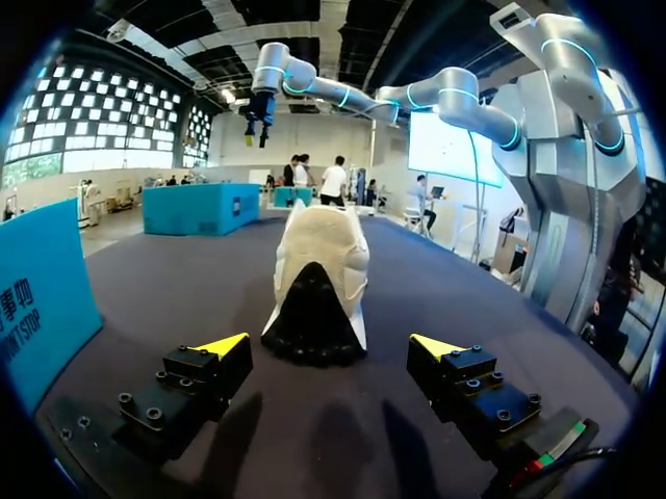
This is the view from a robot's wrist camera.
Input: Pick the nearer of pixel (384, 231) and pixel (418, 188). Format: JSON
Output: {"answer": "pixel (384, 231)"}
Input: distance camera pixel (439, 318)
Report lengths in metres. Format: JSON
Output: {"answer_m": 0.24}
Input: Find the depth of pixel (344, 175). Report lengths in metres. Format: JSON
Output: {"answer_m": 3.90}
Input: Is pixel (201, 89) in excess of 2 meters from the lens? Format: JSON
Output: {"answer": true}
